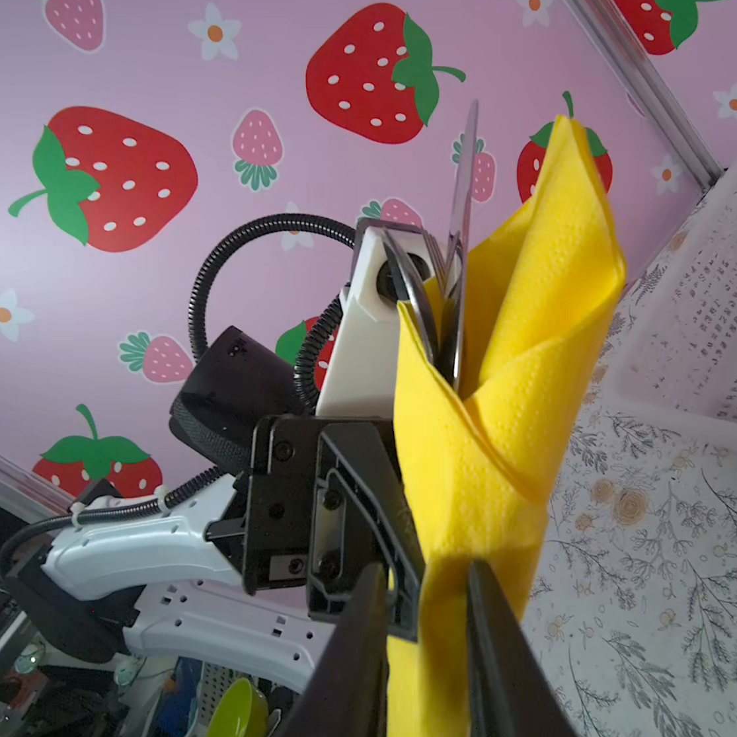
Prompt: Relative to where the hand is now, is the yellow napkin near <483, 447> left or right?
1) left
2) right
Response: 2

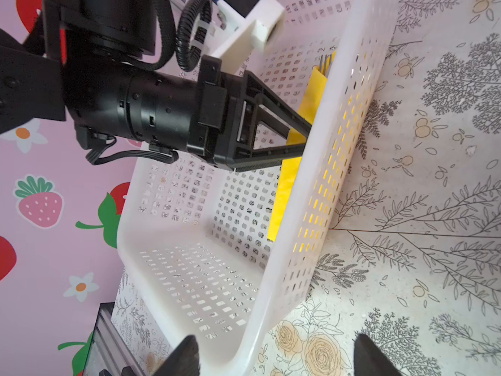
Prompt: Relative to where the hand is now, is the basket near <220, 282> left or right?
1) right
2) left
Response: 2

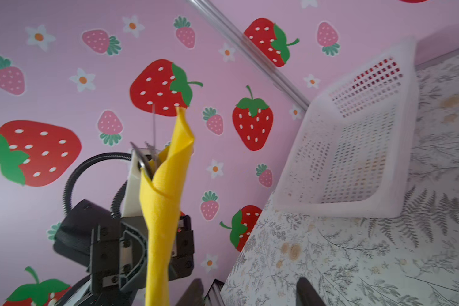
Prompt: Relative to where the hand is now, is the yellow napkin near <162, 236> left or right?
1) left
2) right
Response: 1

